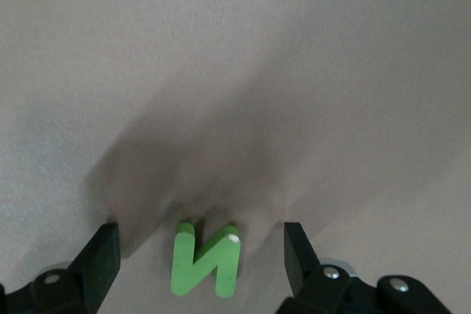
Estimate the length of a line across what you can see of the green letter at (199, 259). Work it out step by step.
Physical size ≈ 2.8 cm
Endpoints: (173, 258), (237, 262)
Apparent size = √((237 − 173)² + (262 − 258)²) = 64 px
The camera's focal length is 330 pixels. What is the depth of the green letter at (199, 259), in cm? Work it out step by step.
Distance = focal length × physical size / apparent size = 330 × 2.8 / 64 = 14.4 cm
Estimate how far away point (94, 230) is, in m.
0.151
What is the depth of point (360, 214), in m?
0.158
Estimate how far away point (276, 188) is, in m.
0.153
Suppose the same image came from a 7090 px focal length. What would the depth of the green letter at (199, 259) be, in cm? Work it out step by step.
Distance = focal length × physical size / apparent size = 7090 × 2.8 / 64 = 310.2 cm
